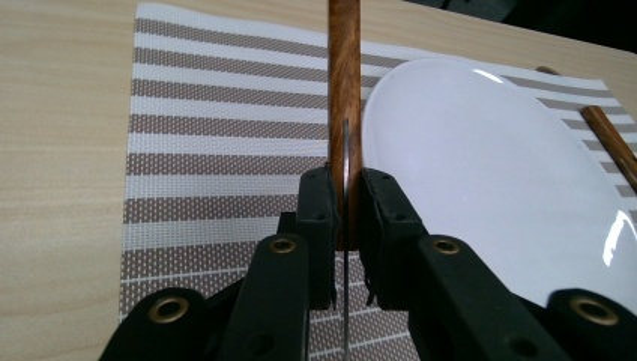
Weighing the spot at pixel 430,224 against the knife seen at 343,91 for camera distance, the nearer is the knife seen at 343,91.
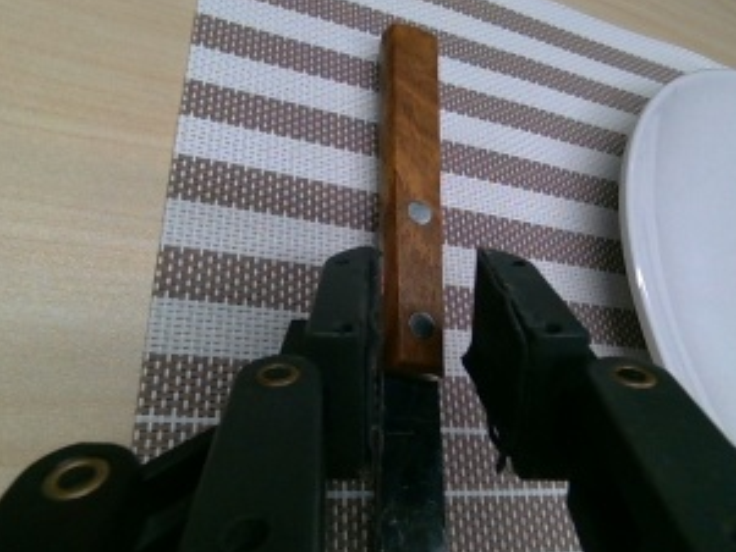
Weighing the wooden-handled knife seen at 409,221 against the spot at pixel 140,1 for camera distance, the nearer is the wooden-handled knife seen at 409,221.
